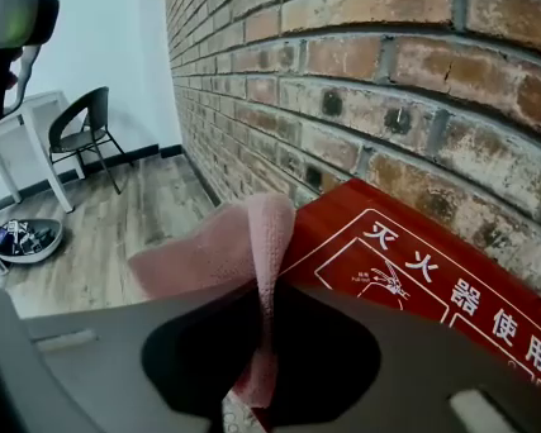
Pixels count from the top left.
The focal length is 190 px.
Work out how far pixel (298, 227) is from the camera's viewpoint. Estimated at 0.155m.
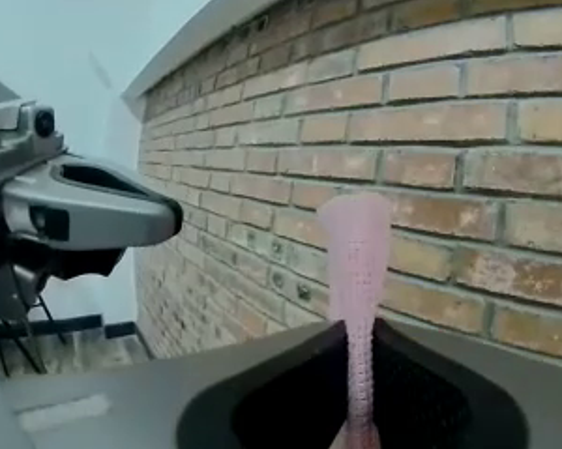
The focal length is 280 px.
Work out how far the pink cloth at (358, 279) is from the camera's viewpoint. Estimated at 0.103m.
